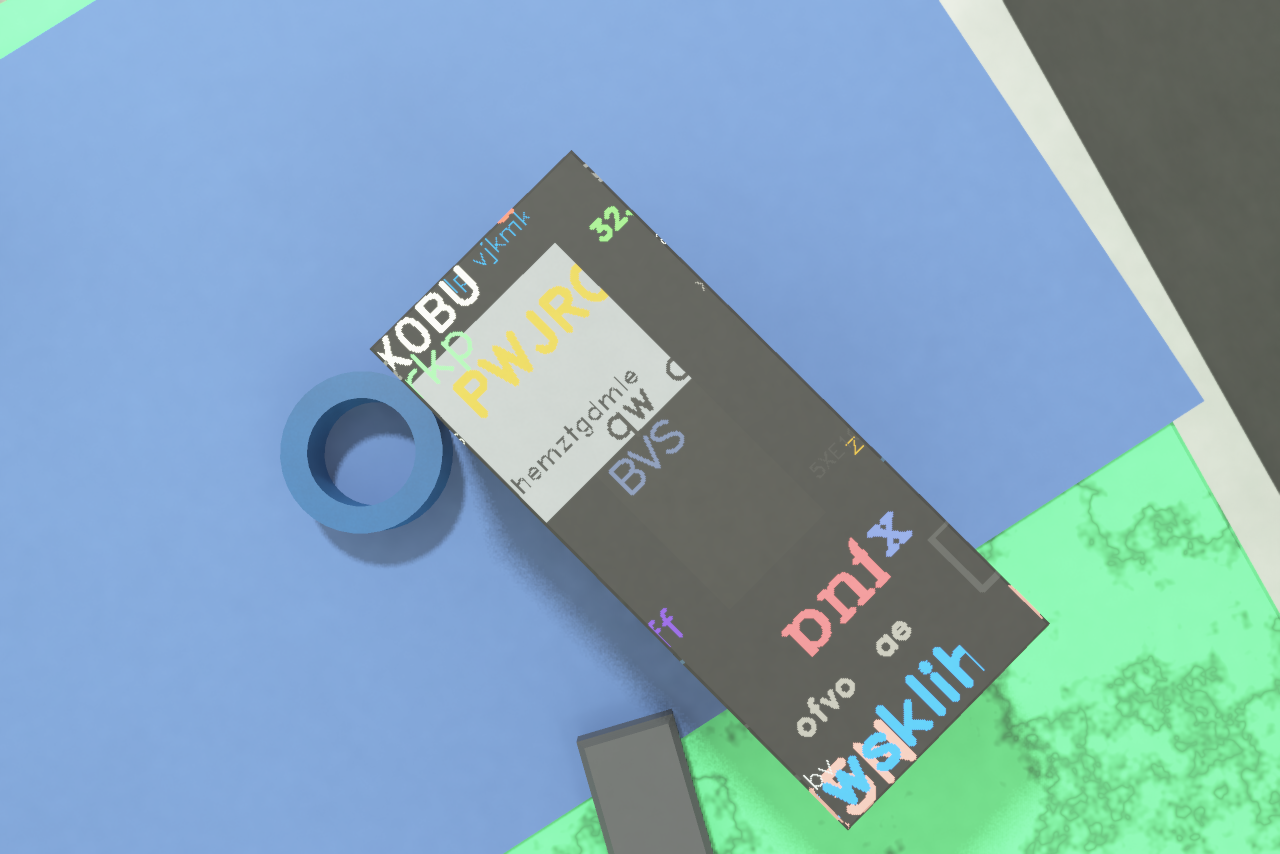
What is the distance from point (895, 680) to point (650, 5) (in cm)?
22.4

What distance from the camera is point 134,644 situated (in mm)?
361

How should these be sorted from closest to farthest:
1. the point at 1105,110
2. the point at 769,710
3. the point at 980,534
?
the point at 769,710
the point at 980,534
the point at 1105,110

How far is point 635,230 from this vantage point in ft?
0.896

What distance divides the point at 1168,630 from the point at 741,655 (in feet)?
0.554

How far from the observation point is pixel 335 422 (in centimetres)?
36.4

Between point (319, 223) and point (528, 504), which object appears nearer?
point (528, 504)

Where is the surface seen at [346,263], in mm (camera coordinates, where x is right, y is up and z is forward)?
(-92, 51, 366)

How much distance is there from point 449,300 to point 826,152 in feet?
0.496

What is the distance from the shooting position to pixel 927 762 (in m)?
0.360

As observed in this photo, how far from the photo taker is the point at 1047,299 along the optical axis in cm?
36.5

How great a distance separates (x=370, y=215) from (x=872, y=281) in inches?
6.25

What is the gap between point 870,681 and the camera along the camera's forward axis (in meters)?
0.268

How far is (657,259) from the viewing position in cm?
27.3

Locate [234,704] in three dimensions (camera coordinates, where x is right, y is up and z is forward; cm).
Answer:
(-12.5, -8.5, 36.0)

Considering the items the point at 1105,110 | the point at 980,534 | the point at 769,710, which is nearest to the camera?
the point at 769,710

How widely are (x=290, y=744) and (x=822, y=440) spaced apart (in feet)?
0.649

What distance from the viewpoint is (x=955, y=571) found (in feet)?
0.883

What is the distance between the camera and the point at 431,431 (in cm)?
34.5

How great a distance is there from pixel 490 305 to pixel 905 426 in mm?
151

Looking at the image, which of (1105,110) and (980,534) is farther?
(1105,110)

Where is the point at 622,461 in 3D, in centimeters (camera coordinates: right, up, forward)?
(-0.4, -0.8, 27.1)
